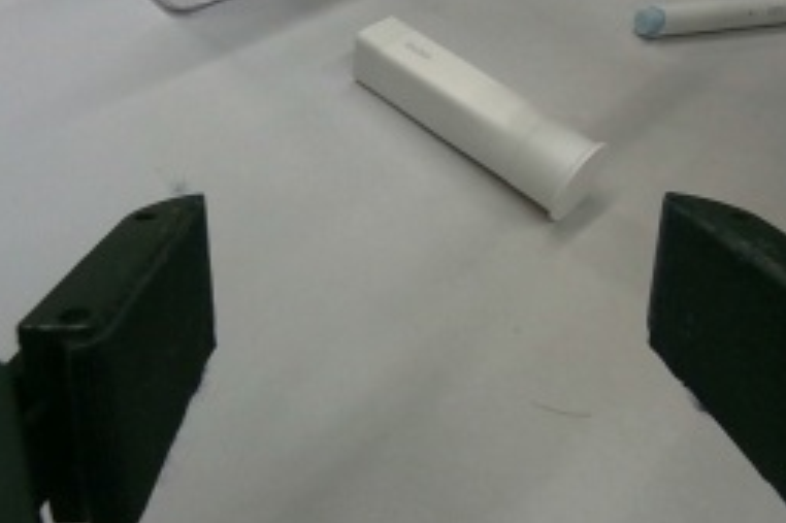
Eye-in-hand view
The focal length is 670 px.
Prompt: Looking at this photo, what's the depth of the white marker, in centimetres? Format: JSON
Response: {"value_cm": 29.0}

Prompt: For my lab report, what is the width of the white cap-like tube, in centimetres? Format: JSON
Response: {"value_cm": 2.4}

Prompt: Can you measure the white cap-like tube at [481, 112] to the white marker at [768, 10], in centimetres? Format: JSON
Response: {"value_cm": 17.0}

